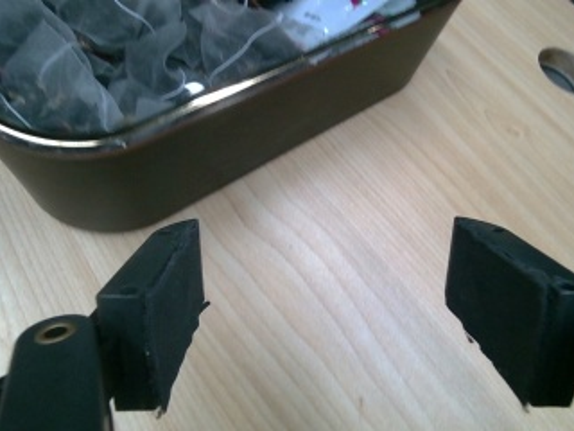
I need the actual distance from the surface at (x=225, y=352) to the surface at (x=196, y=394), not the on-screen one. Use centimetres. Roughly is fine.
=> roughly 2 cm
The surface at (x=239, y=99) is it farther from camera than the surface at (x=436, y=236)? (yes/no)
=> no
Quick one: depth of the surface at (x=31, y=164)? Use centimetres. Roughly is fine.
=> roughly 13 cm
